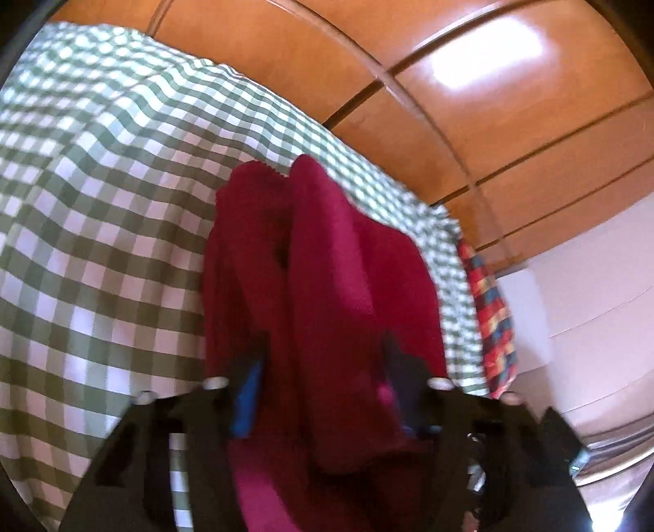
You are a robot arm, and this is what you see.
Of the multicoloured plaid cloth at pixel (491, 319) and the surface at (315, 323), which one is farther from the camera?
The multicoloured plaid cloth at pixel (491, 319)
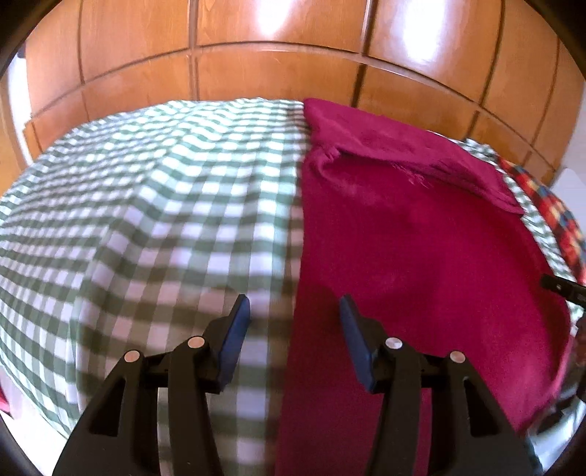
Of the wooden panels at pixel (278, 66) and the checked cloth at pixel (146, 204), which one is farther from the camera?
The wooden panels
